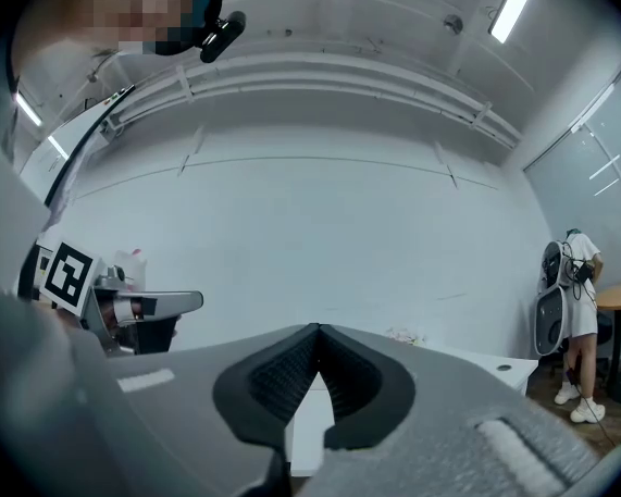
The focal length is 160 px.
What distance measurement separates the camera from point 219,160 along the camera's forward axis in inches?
43.90

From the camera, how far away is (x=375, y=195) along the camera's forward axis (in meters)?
1.026

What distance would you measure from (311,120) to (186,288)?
1647mm

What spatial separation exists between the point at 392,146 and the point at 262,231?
4.252ft

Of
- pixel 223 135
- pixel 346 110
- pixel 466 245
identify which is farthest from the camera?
pixel 346 110

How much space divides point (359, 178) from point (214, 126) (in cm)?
147.4

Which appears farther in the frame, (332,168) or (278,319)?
(332,168)

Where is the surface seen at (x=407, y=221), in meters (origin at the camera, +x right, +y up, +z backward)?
(0.635, 0.180, -0.972)

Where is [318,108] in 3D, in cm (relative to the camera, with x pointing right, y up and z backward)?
(5.7, 141.2, -135.7)

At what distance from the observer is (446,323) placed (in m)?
0.767

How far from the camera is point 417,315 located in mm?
794

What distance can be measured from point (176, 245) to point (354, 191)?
121.0 cm

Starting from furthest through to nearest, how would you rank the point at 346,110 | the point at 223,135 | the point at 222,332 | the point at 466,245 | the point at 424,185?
the point at 346,110 → the point at 223,135 → the point at 424,185 → the point at 466,245 → the point at 222,332

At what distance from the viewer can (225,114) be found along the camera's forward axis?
52.53 inches

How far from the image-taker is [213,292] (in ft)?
2.735

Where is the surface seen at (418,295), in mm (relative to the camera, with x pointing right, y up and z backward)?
(625, -276, -830)

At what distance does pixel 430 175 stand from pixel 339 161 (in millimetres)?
777

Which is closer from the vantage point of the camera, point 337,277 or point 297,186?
point 337,277

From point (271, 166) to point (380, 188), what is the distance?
2.556 feet

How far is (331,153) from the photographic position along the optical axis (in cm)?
113.4

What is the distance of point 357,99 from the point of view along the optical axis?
144.4 centimetres

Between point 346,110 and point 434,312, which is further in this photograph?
point 346,110

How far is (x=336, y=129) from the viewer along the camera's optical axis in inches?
48.87
